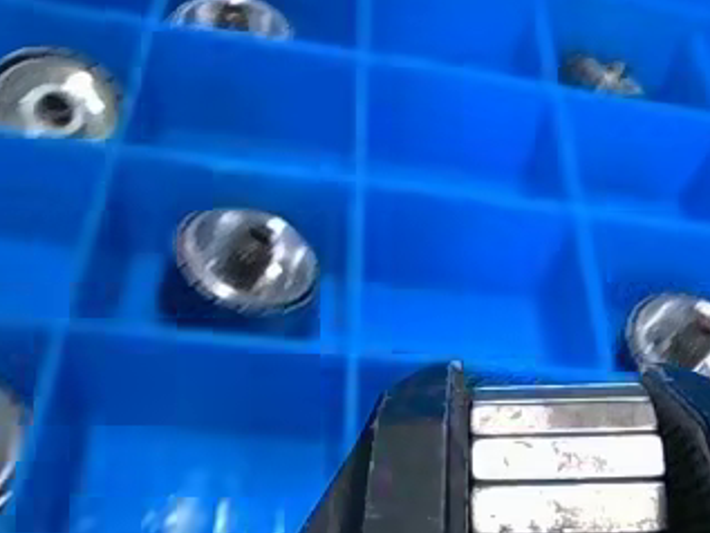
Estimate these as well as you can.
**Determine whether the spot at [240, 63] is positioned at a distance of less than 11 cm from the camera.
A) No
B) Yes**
A

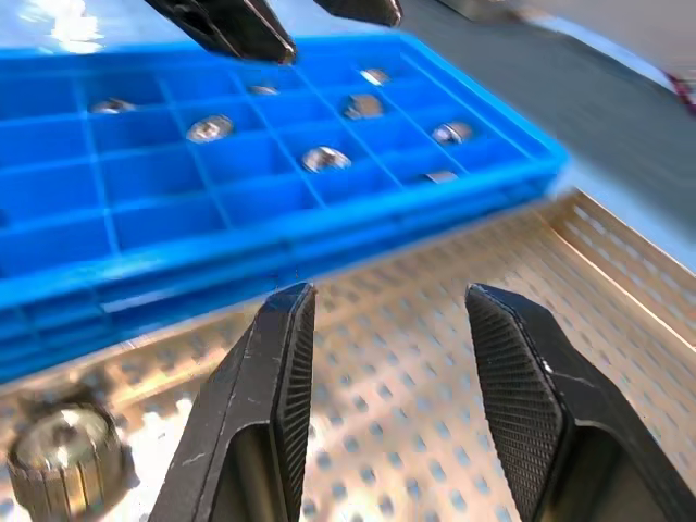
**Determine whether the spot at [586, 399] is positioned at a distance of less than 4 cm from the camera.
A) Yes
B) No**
B

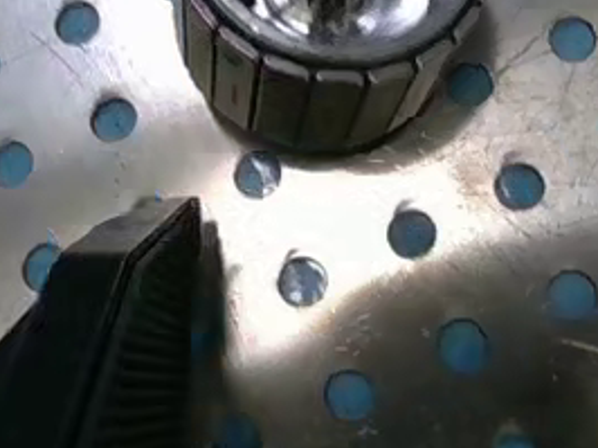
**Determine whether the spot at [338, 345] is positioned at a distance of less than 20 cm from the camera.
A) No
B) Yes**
B

